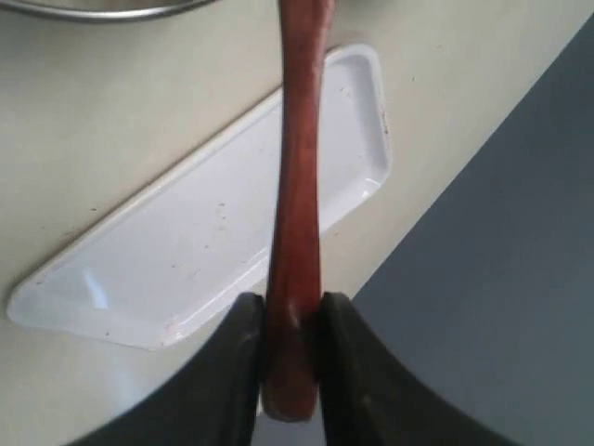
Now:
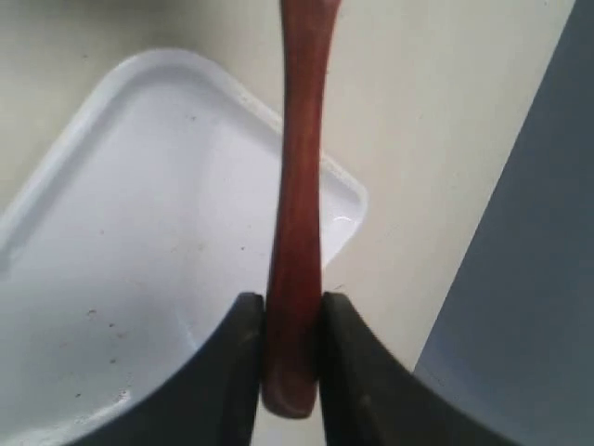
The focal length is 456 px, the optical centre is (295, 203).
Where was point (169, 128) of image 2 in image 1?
[327, 91]
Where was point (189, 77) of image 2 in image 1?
[358, 63]
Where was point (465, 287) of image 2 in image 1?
[401, 258]
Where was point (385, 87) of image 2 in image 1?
[430, 98]
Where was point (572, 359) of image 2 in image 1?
[467, 319]
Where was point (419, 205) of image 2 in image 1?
[405, 186]
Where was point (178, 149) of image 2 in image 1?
[323, 105]
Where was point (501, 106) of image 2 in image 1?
[476, 130]
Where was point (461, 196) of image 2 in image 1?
[427, 187]
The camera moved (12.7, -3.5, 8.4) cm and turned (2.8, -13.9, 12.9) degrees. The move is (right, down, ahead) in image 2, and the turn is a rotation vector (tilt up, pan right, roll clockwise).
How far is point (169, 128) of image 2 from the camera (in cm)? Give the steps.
Same point in image 1: (327, 91)
Lens distortion: small
With the camera's turn undone = (327, 91) rotated by (-2.8, 13.9, -12.9) degrees = (416, 93)
Shift in x = 416 - 169 = 247 px
Pixels from centre = 416 - 295 = 121 px
Depth = (focal length · move right - pixels from centre · move ahead) / shift = (456 · 12.7 - 121 · 8.4) / 247 = (5791.2 - 1016.4) / 247 = 4774.8 / 247 = 19.3 cm
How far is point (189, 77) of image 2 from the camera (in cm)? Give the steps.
Same point in image 1: (358, 63)
Lens distortion: small
With the camera's turn undone = (358, 63) rotated by (-2.8, 13.9, -12.9) degrees = (441, 56)
Shift in x = 441 - 189 = 252 px
Pixels from centre = 441 - 295 = 146 px
Depth = (focal length · move right - pixels from centre · move ahead) / shift = (456 · 12.7 - 146 · 8.4) / 252 = (5791.2 - 1226.4) / 252 = 4564.8 / 252 = 18.1 cm
